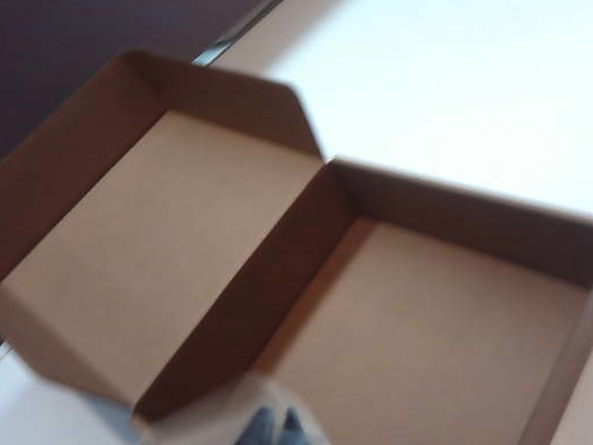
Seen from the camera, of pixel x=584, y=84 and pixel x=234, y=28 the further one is pixel x=234, y=28.
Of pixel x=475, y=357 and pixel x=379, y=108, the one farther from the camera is pixel x=379, y=108.
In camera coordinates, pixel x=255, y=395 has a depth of 33 cm.
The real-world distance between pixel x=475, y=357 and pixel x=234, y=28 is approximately 50 cm.
